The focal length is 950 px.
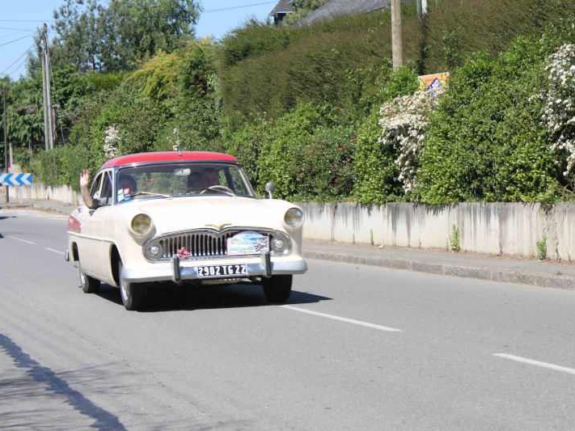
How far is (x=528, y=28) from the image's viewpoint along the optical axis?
18350 mm

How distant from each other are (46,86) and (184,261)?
4511 centimetres

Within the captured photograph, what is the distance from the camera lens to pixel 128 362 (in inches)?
304

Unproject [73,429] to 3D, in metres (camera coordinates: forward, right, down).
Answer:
(5.69, -1.28, 1.28)

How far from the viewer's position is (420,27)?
74.9 feet

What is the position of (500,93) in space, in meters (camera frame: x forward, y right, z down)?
(15.33, 3.43, -1.97)

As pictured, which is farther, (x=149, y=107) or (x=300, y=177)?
(x=149, y=107)

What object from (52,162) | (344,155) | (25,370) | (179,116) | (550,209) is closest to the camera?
(25,370)

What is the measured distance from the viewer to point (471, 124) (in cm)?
1577

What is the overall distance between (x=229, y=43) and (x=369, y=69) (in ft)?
37.1

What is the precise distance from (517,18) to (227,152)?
9.99 metres

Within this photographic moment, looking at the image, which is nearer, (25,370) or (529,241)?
(25,370)

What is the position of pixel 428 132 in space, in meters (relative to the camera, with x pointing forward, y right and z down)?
(17.04, 2.52, -1.49)

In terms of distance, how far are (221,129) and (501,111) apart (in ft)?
59.1

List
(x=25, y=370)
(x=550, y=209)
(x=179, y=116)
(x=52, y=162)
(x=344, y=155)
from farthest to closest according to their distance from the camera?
(x=52, y=162) > (x=179, y=116) > (x=344, y=155) > (x=550, y=209) > (x=25, y=370)

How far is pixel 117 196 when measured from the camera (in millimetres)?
11372

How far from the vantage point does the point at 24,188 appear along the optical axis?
6263 cm

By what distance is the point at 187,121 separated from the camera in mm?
34320

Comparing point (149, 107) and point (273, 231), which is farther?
point (149, 107)

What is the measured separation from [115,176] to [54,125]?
186 ft

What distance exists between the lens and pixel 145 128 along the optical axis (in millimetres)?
40357

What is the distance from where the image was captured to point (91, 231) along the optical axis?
11716 millimetres

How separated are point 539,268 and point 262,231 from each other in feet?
15.3
